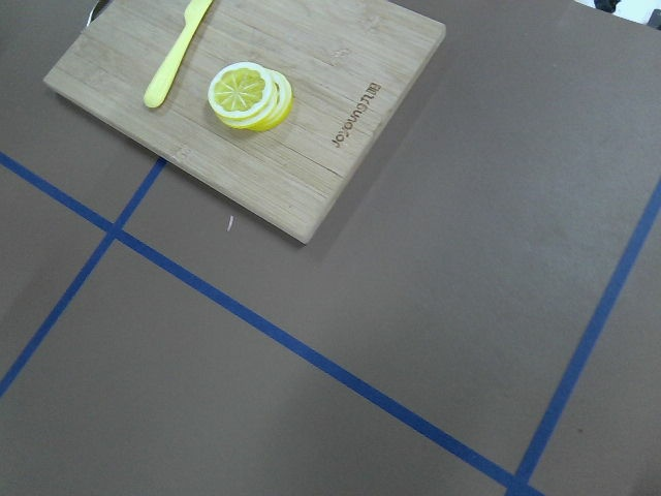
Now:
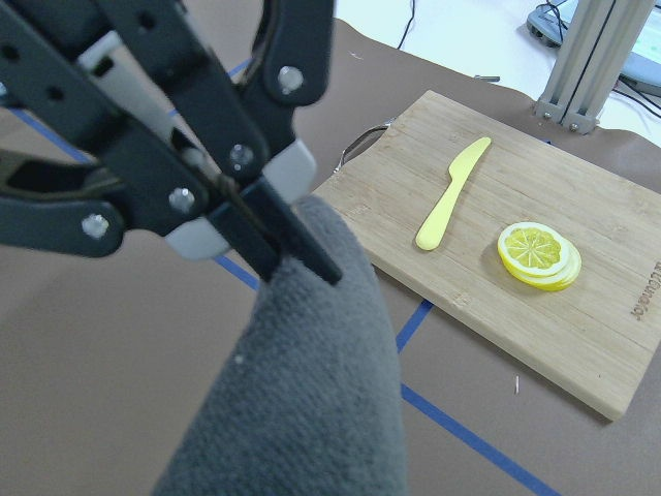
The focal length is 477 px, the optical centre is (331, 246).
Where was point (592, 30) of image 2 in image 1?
out of view
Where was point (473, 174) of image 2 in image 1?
[210, 14]
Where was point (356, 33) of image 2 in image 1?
out of view
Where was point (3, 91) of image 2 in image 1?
out of view
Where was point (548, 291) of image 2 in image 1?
[260, 132]
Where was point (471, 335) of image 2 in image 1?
[196, 184]
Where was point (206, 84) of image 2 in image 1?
moved
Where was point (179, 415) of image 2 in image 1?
out of view
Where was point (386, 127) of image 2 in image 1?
out of view
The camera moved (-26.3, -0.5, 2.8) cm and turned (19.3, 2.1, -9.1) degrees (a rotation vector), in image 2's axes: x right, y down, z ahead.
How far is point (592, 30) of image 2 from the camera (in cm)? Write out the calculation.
In image 1: out of view, so can't triangulate
Estimated depth ≈ 47.0 cm
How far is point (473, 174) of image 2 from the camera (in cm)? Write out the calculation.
In image 1: (210, 14)
Lens distortion: small
Corrected for the turn = (210, 14) rotated by (-19.3, -2.1, 9.1) degrees = (227, 173)
Shift in x = 227 - 473 = -246 px
Pixels from centre = 227 - 331 = -104 px
Depth = (focal length · move right - pixels from centre · move ahead) / shift = (477 · (-26.3) - (-104) · 2.8) / (-246) = (-12545.1 - (-291.2)) / (-246) = -12253.9 / (-246) = 49.8 cm
